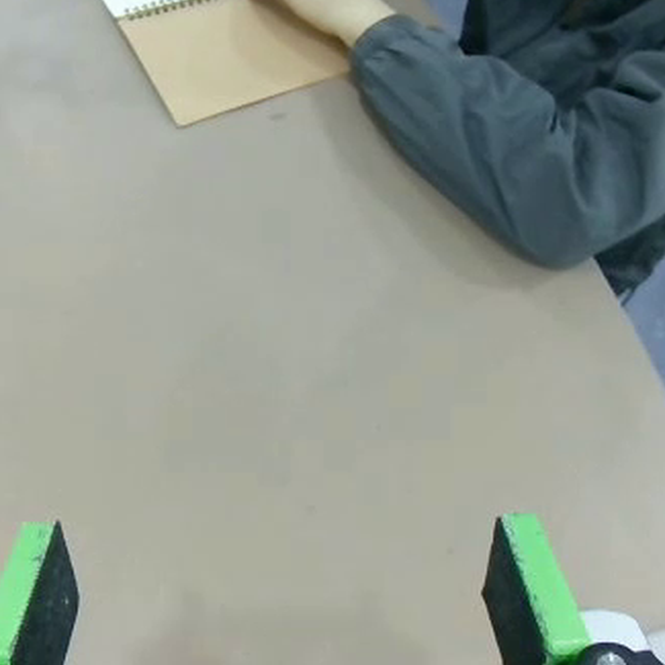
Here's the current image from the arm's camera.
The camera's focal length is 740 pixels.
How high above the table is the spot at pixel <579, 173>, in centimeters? Its height is 8.4 cm.
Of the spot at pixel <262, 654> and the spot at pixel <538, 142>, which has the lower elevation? It's the spot at pixel <262, 654>.
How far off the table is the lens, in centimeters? It's 45.1 cm up.
